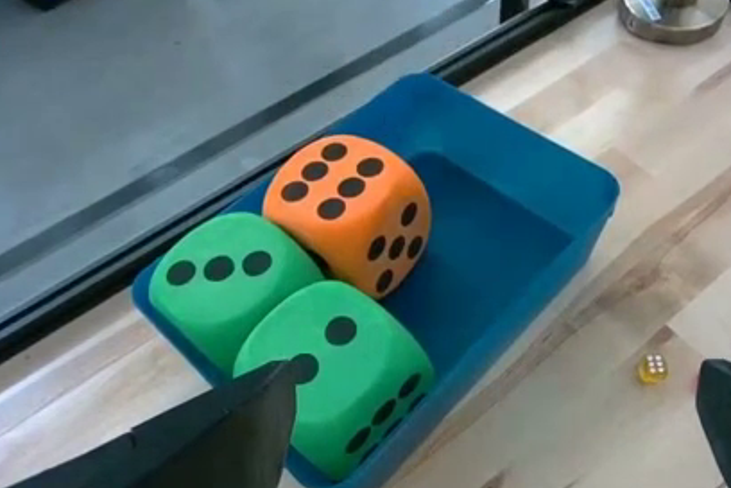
If the blue tray located at column 524, row 196 swapped spots with whatever lies at the centre of the frame, would the centre item head right or left?
Right
If I flick the blue tray located at column 524, row 196 sideways toward whichever left-or-right border of the image is closest, does it go right or left?
Right
